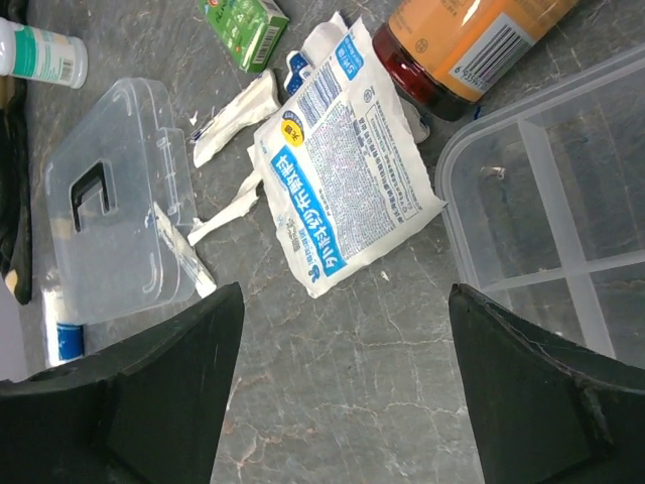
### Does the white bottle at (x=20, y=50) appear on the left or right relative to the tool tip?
Looks like left.

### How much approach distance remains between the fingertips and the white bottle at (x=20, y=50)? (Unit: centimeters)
Looks like 26.9 centimeters.

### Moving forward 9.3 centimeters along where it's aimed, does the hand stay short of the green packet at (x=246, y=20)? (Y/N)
Y

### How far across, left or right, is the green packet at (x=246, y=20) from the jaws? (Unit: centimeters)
Best guess: 5.3 centimeters to the left.

